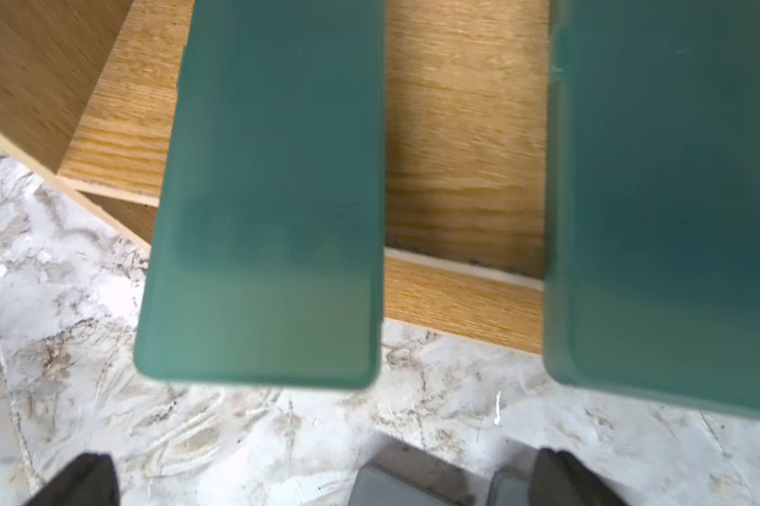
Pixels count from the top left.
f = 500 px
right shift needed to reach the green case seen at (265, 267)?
no
